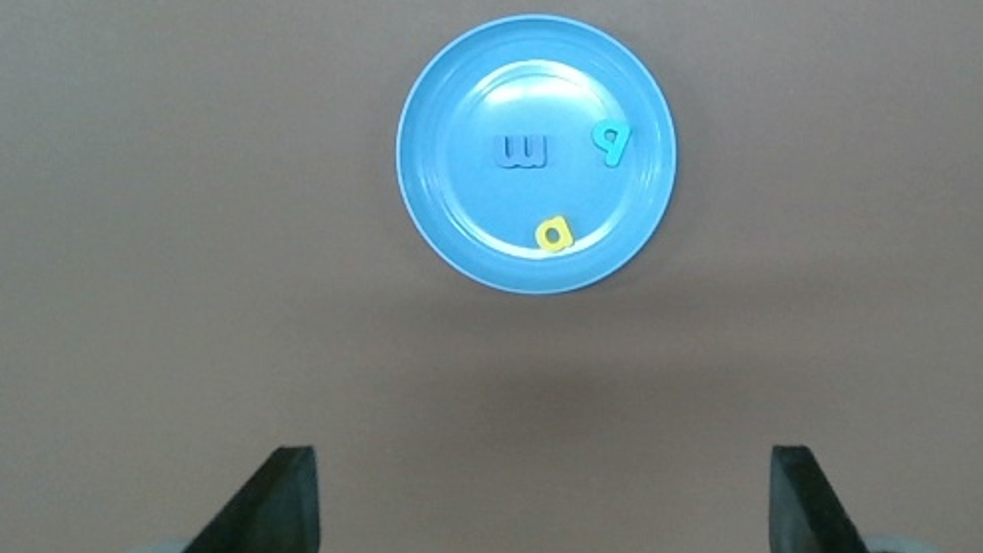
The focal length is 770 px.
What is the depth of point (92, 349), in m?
0.580
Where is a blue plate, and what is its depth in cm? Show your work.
Pixel: (538, 135)
Edges: (397, 154), (674, 154)
Apparent size = 674 - 397 = 277 px
Physical size ≈ 19.6 cm
Depth = focal length · physical size / apparent size = 770 · 19.6 / 277 = 54.5 cm
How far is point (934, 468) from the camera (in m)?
0.581
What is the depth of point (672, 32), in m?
0.559
